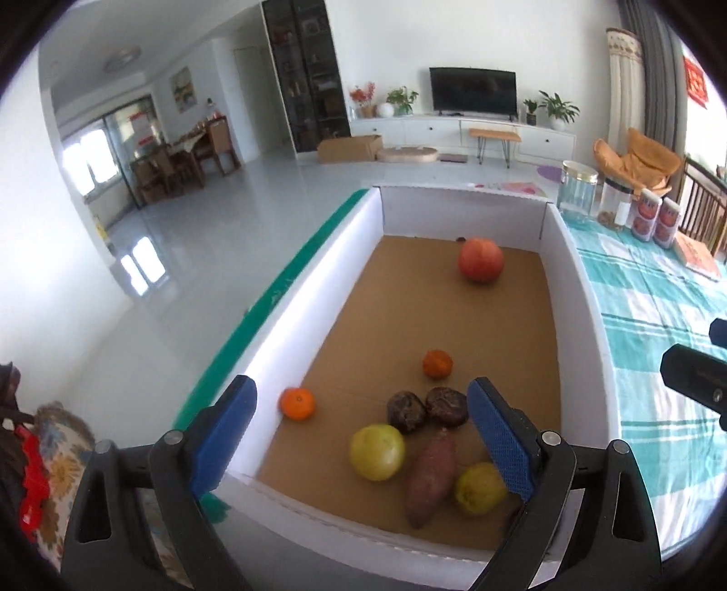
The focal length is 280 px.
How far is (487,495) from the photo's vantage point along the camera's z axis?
158 mm

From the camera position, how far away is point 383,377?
0.969 ft

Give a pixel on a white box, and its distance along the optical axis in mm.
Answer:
[577, 282], 235 mm

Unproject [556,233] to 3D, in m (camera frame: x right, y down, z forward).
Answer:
(0.271, -0.093, 0.310)

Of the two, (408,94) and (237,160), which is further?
(237,160)

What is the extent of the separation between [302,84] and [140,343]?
298.4cm

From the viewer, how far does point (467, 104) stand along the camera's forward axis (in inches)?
83.76

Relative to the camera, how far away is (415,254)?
44.8 centimetres

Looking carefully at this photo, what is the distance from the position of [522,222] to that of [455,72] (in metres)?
2.683

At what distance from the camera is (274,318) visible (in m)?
0.249

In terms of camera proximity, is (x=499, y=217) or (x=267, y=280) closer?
(x=499, y=217)

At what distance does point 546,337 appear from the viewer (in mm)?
292

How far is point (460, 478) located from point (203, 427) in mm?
195

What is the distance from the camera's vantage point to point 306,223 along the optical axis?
186.7 cm

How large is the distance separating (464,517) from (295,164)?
11.356 ft

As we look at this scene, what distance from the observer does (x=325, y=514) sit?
0.607 ft

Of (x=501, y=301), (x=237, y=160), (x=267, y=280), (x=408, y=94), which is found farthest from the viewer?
(x=237, y=160)

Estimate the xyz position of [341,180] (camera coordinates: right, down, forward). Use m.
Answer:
(-0.167, -1.074, 2.330)
